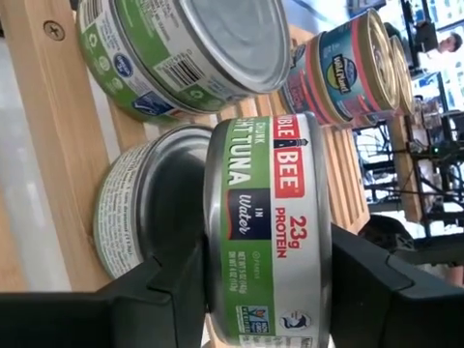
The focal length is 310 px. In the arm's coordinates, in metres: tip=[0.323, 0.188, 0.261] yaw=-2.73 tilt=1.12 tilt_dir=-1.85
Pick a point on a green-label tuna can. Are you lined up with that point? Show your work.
Green-label tuna can: at (267, 232)
Going straight down, the gripper lands at: (0, 276)
Error right in the picture ≈ -0.023 m (as if seen from straight overhead; perspective puts the point's pixel right of the landing spot)
Error up in the picture ≈ -0.007 m (as if seen from straight overhead; perspective puts the point's pixel above the landing spot)
Picture right, in the arm's axes = (cos(yaw), sin(yaw)) = (cos(-2.73), sin(-2.73)) = (-0.916, -0.400)
Picture up, in the arm's axes = (-sin(yaw), cos(yaw)) = (0.400, -0.916)
Move = error right × picture right + error up × picture up = -0.023 × (-0.916, -0.400) + (-0.007) × (0.400, -0.916) = (0.018, 0.016) m
New position = tip + move = (0.323, 0.188) + (0.018, 0.016) = (0.341, 0.204) m
Length of the move = √(0.018² + 0.016²) = 0.024 m
Lined up (within 0.02 m)? 0.024 ≥ 0.02, so no
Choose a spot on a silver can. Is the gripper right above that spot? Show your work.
Silver can: at (144, 209)
Going straight down, the gripper lands at: (0, 276)
Error right in the picture ≈ -0.026 m (as if seen from straight overhead; perspective puts the point's pixel right of the landing spot)
Error up in the picture ≈ 0.008 m
Picture right, in the arm's axes = (cos(yaw), sin(yaw)) = (cos(-2.73), sin(-2.73)) = (-0.916, -0.400)
Picture up, in the arm's axes = (-sin(yaw), cos(yaw)) = (0.400, -0.916)
Move = error right × picture right + error up × picture up = -0.026 × (-0.916, -0.400) + 0.008 × (0.400, -0.916) = (0.027, 0.003) m
New position = tip + move = (0.323, 0.188) + (0.027, 0.003) = (0.350, 0.191) m
Length of the move = √(0.027² + 0.003²) = 0.027 m
Lined up (within 0.02 m)? 0.027 ≥ 0.02, so no
